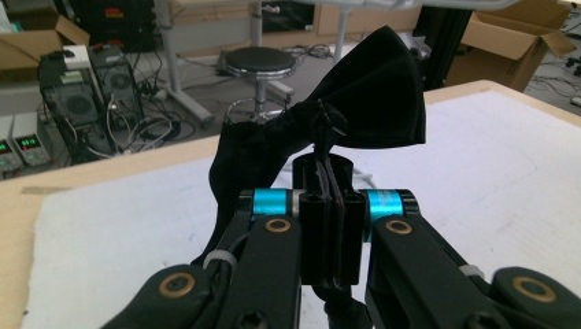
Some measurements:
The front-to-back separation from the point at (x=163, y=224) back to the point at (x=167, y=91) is 1.51 metres.
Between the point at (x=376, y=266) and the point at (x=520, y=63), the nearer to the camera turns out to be the point at (x=376, y=266).
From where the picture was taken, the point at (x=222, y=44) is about 1.84 metres away.
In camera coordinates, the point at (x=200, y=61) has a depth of 2.39 metres.
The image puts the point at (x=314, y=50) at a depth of 2.87 metres.
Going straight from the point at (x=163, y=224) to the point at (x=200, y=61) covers 2.36 metres.
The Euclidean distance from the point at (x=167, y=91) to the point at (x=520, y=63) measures 2.11 metres.
